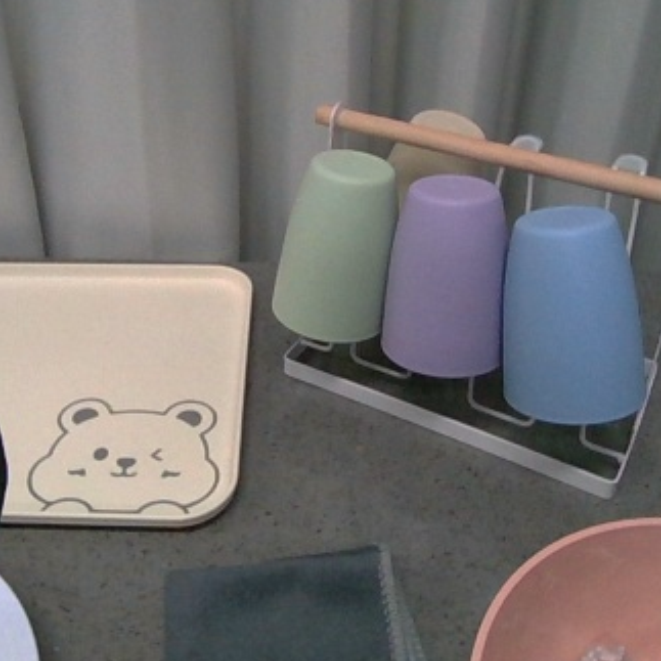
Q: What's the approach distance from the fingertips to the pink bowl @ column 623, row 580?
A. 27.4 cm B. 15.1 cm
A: B. 15.1 cm
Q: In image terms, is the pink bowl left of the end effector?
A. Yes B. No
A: B. No
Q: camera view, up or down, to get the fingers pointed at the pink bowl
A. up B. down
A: B. down
